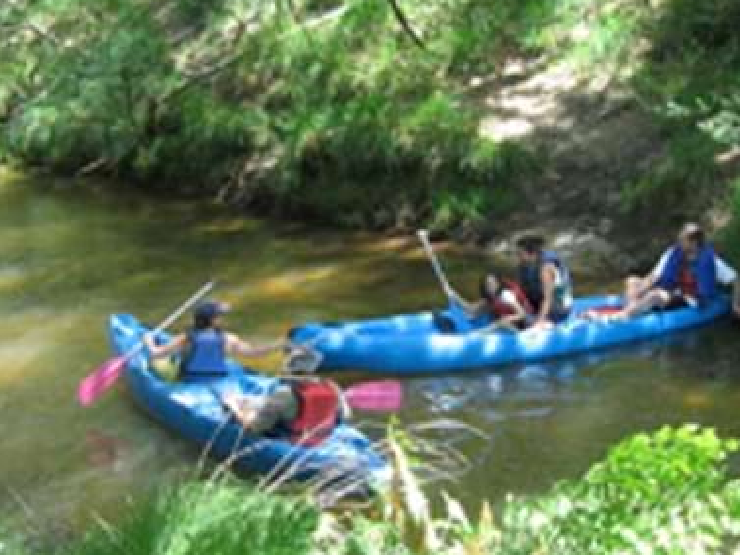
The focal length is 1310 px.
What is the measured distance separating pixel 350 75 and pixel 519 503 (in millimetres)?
8941

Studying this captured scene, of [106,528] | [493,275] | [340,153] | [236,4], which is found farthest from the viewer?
[236,4]

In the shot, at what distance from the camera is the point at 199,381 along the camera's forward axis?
7754 mm

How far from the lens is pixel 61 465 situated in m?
7.24

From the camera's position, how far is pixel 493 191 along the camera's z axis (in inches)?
442

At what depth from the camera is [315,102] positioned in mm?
12639

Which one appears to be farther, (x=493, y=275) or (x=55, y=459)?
(x=493, y=275)

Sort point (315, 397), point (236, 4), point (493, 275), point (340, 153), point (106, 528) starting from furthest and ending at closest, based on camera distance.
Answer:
1. point (236, 4)
2. point (340, 153)
3. point (493, 275)
4. point (315, 397)
5. point (106, 528)

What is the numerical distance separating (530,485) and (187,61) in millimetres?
9046

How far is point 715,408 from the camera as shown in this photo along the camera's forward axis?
7.60 metres

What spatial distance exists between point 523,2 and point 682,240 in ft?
14.6

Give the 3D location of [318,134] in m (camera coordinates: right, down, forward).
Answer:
(-0.48, -1.34, 12.25)

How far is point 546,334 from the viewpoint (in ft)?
28.2

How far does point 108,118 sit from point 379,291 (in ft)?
16.0

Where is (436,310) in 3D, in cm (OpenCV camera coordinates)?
(48, 24, 944)

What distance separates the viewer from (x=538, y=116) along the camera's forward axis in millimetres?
11630

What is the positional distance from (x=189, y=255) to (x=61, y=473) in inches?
180

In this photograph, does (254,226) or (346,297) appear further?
(254,226)

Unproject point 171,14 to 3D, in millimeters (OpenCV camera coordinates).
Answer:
(-2350, -3120, 15618)

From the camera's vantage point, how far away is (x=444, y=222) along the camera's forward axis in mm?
11240

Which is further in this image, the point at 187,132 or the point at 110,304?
the point at 187,132

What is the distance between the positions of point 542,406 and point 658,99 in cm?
411

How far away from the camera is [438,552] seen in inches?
137
